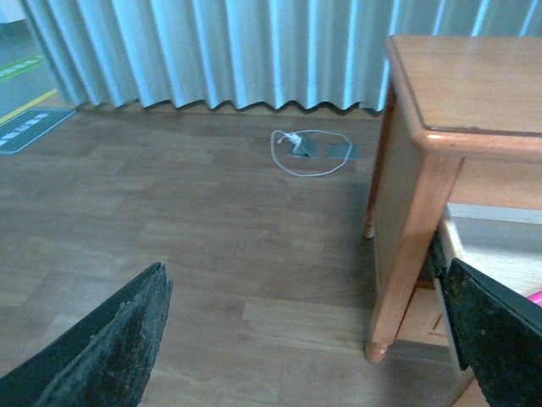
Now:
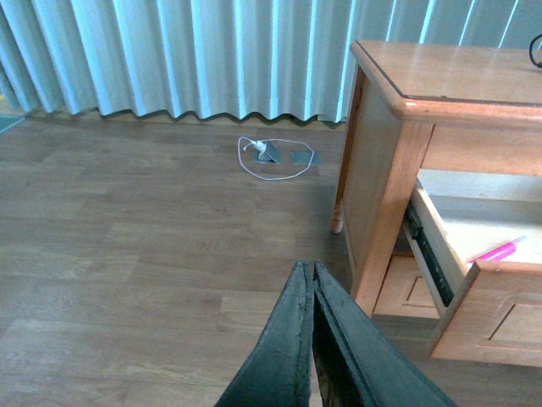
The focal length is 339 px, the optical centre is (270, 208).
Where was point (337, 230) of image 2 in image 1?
[368, 235]
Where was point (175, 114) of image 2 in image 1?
[212, 105]
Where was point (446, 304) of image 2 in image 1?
[463, 368]
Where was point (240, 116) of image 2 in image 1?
[277, 106]
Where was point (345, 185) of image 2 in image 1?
[377, 190]
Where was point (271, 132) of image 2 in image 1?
[308, 122]
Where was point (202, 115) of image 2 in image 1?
[239, 105]
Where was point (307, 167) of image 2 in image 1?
[344, 162]
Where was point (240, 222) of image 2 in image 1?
[269, 223]
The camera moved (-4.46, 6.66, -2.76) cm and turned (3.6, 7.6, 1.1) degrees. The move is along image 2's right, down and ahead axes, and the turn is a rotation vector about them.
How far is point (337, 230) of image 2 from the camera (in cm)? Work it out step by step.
Match in image 1: (368, 235)
Lens distortion: small
Without the rotation = (368, 235) rotated by (-3.6, -7.6, -1.1) degrees = (322, 254)
Disparity in y = 254 - 230 = 24 px
Pixels from centre = 254 - 208 = 46 px
Depth = (focal length * move down - pixels from centre * move ahead) / disparity = (339 * 6.66 - 46 * (-2.76)) / 24 = (2257.74 - (-126.96)) / 24 = 2384.7 / 24 = 99.4 cm
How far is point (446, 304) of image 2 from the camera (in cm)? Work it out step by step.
Match in image 1: (463, 368)
Lens distortion: small
Without the rotation = (463, 368) rotated by (-3.6, -7.6, -1.1) degrees = (415, 380)
Disparity in y = 380 - 304 = 76 px
Pixels from centre = 380 - 208 = 172 px
Depth = (focal length * move down - pixels from centre * move ahead) / disparity = (339 * 6.66 - 172 * (-2.76)) / 76 = (2257.74 - (-474.72)) / 76 = 2732.46 / 76 = 36.0 cm
